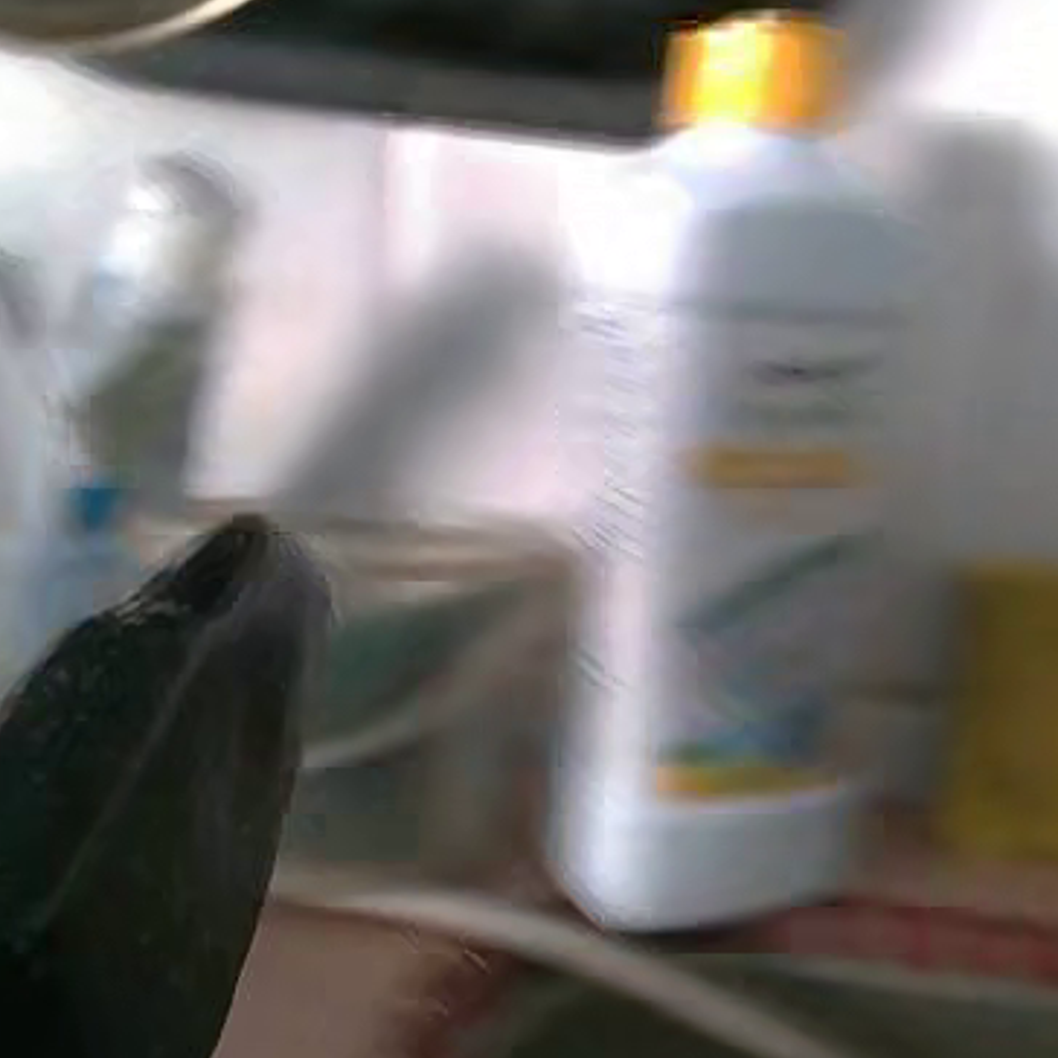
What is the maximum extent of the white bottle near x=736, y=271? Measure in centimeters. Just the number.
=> 22.8
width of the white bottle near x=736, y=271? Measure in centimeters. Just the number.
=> 7.6
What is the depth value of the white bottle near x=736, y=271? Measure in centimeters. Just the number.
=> 26.1
